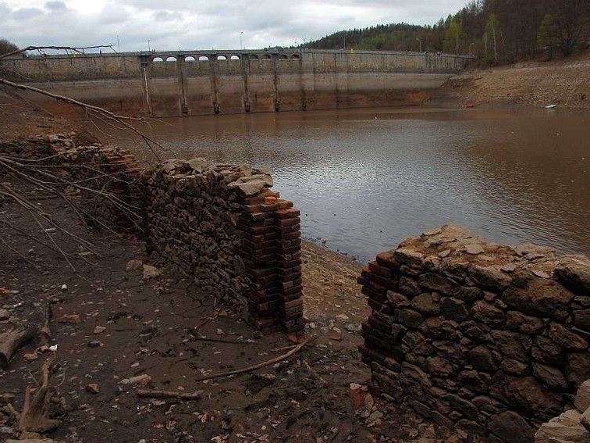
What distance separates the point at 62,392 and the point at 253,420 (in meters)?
1.97

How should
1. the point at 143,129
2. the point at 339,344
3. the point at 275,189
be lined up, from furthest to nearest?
the point at 143,129 → the point at 275,189 → the point at 339,344

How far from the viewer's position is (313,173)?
19.6m

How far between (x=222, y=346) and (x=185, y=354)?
0.46m

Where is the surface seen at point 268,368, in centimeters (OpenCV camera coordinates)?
(-30, 166, 542)

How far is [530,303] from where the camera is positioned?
3.29m

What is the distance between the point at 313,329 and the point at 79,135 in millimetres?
14920

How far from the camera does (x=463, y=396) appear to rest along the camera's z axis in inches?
152

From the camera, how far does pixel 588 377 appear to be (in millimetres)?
3057

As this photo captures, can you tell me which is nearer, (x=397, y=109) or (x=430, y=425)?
(x=430, y=425)

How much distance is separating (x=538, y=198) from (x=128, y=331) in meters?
12.4

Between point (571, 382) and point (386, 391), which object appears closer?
point (571, 382)

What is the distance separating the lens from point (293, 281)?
6.23 meters

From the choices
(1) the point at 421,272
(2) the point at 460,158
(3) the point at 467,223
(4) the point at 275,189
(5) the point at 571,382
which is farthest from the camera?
(2) the point at 460,158

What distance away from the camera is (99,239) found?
9.76m

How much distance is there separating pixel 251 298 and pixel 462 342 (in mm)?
3141

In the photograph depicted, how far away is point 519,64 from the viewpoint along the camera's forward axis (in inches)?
2367

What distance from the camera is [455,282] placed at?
3.77 m

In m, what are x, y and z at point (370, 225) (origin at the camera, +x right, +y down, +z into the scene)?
(2.03, 0.10, 12.83)

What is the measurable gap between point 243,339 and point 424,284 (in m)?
2.86

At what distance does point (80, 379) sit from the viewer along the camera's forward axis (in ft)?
16.8

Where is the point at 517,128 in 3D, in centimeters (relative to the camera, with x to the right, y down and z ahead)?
(1389, -579, 2947)

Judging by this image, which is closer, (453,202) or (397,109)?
(453,202)
